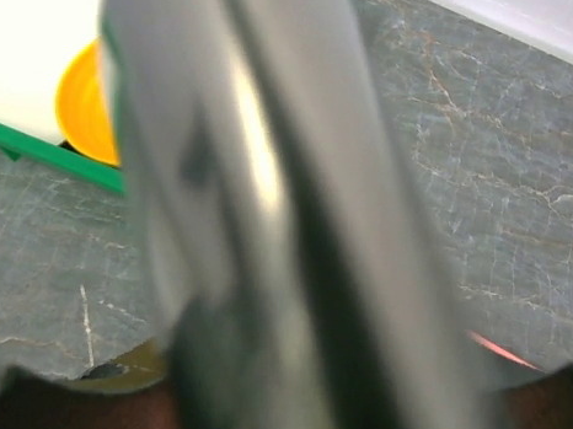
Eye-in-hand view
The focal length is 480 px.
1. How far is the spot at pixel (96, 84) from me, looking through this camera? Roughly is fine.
36 cm
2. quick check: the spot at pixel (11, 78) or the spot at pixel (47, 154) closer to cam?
The spot at pixel (47, 154)
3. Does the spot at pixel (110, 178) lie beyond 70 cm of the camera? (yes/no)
No
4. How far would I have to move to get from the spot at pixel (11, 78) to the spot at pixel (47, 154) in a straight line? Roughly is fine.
14 cm
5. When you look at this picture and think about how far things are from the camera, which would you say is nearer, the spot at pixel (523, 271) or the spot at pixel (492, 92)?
The spot at pixel (523, 271)
